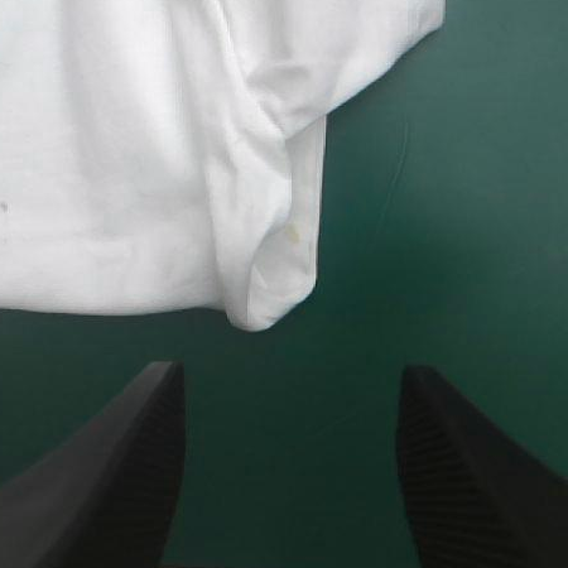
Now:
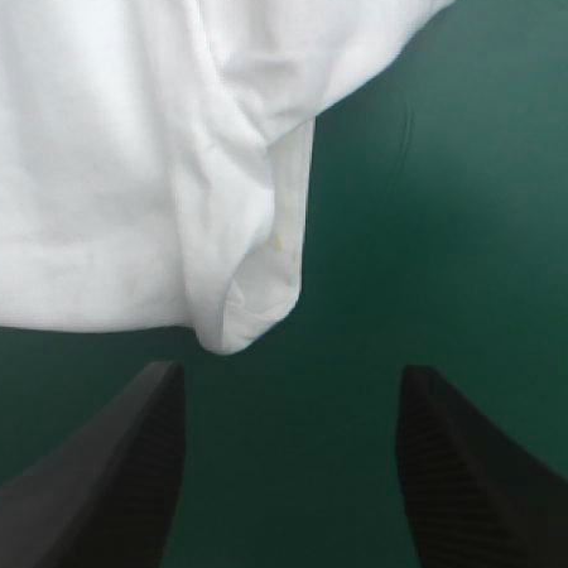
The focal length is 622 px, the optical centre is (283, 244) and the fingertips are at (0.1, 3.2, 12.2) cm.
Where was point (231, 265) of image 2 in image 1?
[256, 239]
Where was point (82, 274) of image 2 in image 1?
[126, 263]
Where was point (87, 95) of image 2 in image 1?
[136, 107]
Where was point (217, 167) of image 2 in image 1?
[243, 157]
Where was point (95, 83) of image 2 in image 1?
[142, 97]
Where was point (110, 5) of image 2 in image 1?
[156, 34]
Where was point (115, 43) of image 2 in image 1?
[160, 64]
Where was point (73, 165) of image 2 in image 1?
[122, 169]
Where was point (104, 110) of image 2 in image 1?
[149, 120]
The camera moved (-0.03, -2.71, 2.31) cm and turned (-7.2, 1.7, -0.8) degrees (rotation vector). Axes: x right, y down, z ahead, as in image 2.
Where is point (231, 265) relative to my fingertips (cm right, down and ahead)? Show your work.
In image 1: (256, 239)
Lens distortion: small
With the camera's turn undone = (256, 239) rotated by (7.2, -1.7, 0.8) degrees = (238, 160)
Shift in y = 160 - 265 = -105 px
Pixels from centre = 160 - 244 = -84 px
Depth = (focal length * move down - pixels from centre * move ahead) / shift = (622 * (-2.71) - (-84) * 2.31) / (-105) = (-1685.62 - (-194.04)) / (-105) = -1491.58 / (-105) = 14.2 cm
Right of the camera = (x - centre x) * depth / focal length = (231 - 283) * 14.2 / 622 = -1.2 cm
Down from the camera = (y - centre y) * depth / focal length = (265 - 244) * 14.2 / 622 = 0.5 cm
From the fingertips = (right, down, depth) - fingertips = (-1.2, 0.5, 14.2) - (0.1, 3.2, 12.2) = (-1.3, -2.7, 2.0) cm
If I closed now, would that point be between the fingertips? no
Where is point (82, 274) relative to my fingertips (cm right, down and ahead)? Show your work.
In image 1: (126, 263)
Lens distortion: small
With the camera's turn undone = (126, 263) rotated by (7.2, -1.7, 0.8) degrees = (106, 182)
Shift in y = 182 - 274 = -92 px
Pixels from centre = 182 - 244 = -62 px
Depth = (focal length * move down - pixels from centre * move ahead) / shift = (622 * (-2.71) - (-62) * 2.31) / (-92) = (-1685.62 - (-143.22)) / (-92) = -1542.4 / (-92) = 16.8 cm
Right of the camera = (x - centre x) * depth / focal length = (82 - 283) * 16.8 / 622 = -5.4 cm
Down from the camera = (y - centre y) * depth / focal length = (274 - 244) * 16.8 / 622 = 0.8 cm
From the fingertips = (right, down, depth) - fingertips = (-5.4, 0.8, 16.8) - (0.1, 3.2, 12.2) = (-5.5, -2.4, 4.6) cm
If I closed now, would that point be between the fingertips? no
